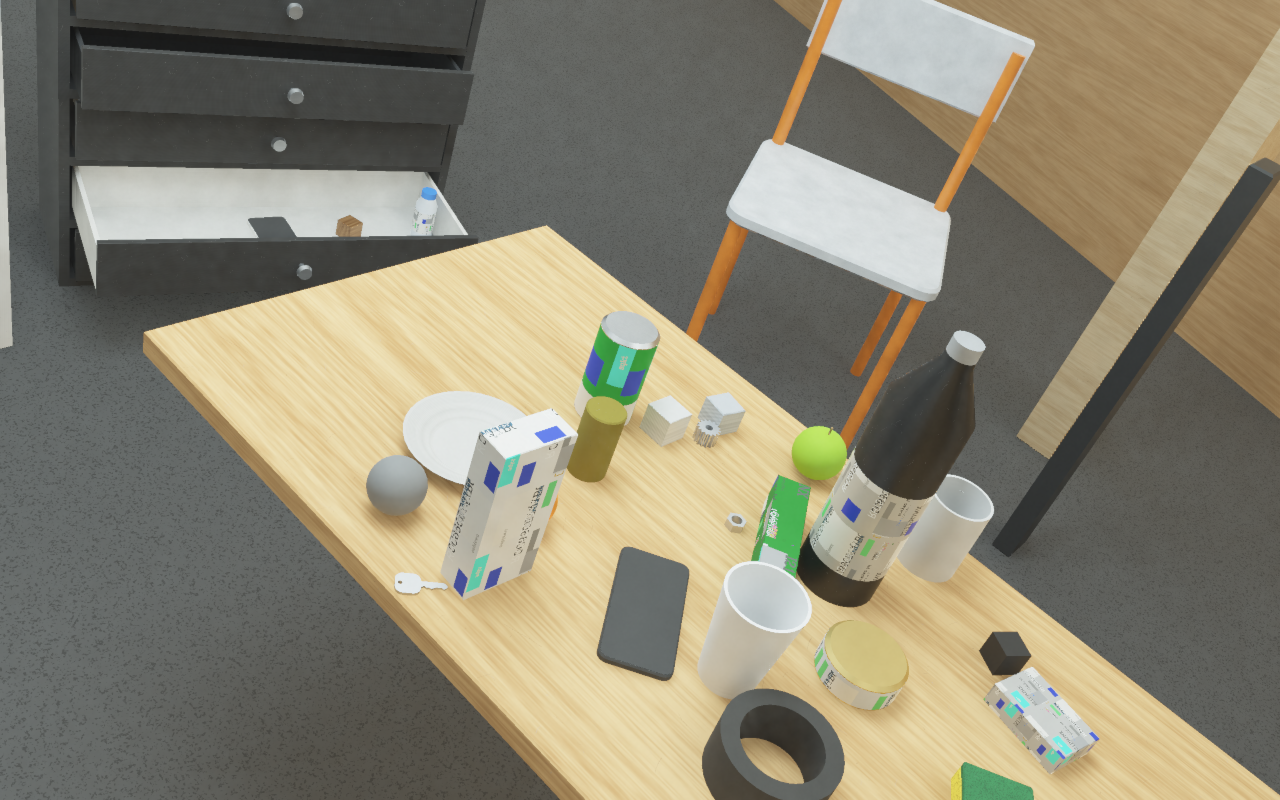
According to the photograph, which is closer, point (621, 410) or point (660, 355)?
point (621, 410)

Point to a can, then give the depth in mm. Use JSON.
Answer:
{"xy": [619, 360], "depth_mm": 1228}

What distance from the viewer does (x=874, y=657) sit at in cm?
108.8

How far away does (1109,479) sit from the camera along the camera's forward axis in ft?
9.016

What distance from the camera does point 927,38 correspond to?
2.337 metres

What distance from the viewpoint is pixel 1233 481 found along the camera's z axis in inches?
114.72

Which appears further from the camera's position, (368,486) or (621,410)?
(621,410)

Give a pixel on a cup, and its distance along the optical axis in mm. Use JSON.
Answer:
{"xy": [746, 642], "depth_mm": 986}

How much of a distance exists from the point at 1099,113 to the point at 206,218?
2.754m

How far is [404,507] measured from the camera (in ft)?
3.509

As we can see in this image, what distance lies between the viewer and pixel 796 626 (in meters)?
1.014

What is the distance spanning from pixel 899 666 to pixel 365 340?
664mm

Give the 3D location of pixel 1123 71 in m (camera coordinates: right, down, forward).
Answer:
(1.492, -1.014, 3.579)

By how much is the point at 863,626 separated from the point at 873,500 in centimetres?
12.4

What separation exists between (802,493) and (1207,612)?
1634 mm

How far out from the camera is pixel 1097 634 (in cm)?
228.8

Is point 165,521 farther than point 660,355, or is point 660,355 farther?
point 165,521

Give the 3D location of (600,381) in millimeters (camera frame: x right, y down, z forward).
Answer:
(-43, -20, 1250)

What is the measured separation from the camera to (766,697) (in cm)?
99.3
